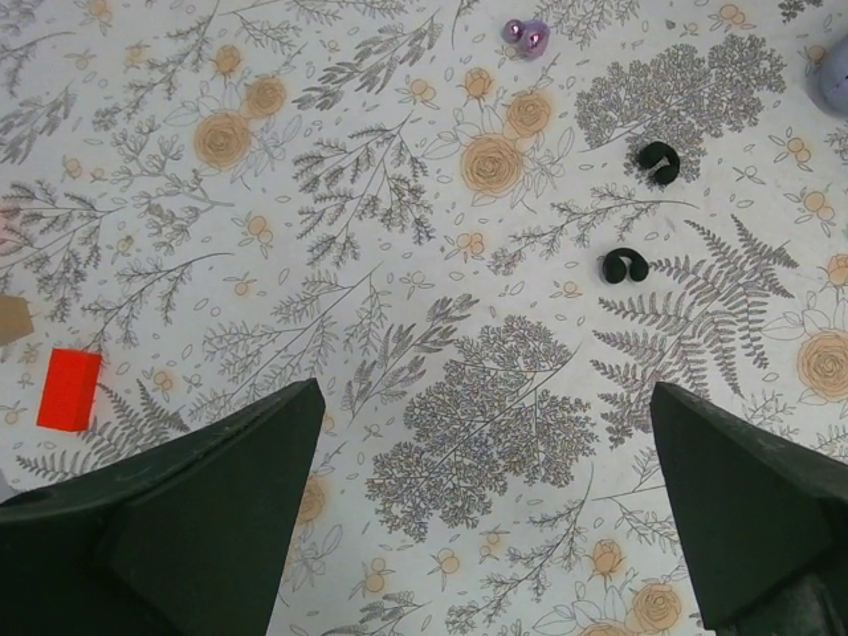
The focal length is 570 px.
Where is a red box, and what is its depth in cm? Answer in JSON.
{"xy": [76, 365], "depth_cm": 36.0}
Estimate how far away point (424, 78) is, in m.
0.371
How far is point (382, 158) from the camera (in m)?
0.368
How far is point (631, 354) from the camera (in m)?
0.343
